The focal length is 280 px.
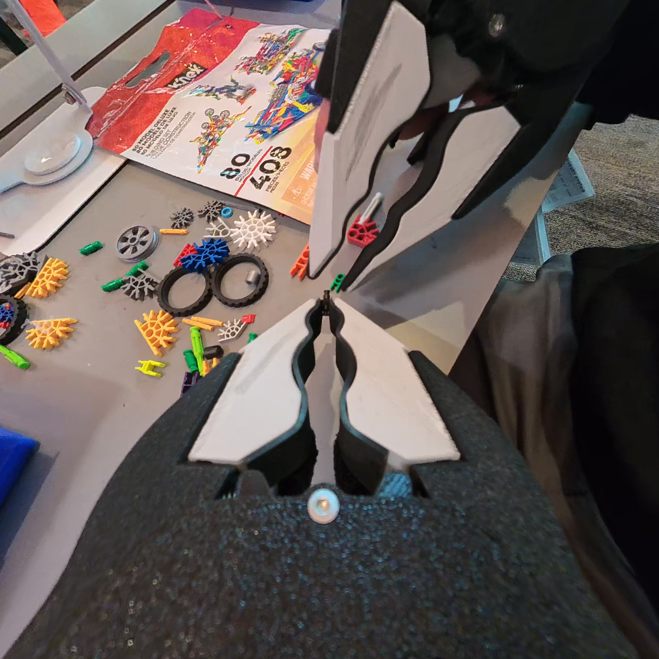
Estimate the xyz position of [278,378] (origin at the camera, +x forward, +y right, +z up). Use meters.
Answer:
(0.085, -0.016, -0.015)

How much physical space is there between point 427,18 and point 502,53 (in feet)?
0.097

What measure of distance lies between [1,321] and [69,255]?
7.3 cm

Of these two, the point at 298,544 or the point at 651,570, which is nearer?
the point at 298,544

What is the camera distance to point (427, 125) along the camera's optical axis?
0.145m

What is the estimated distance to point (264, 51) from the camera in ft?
1.041

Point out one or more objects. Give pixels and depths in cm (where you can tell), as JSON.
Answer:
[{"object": "small black rod", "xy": [326, 301]}, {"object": "grey desk", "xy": [89, 410], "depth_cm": 19.3}]

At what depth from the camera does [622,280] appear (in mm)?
200

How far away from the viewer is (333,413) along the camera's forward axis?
0.169 metres

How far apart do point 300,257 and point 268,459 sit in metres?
0.165

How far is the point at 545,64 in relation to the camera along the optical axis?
0.323 feet

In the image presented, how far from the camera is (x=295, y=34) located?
316 mm

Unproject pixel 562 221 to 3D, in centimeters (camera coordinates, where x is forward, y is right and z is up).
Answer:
(98.7, 83.0, 38.4)

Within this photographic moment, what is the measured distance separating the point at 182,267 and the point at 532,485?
241 millimetres

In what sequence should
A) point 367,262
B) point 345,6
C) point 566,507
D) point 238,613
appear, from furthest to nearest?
point 566,507 → point 367,262 → point 345,6 → point 238,613

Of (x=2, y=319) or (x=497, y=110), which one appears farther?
(x=2, y=319)

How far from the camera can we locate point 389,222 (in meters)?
0.136

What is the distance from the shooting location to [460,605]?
0.040 meters
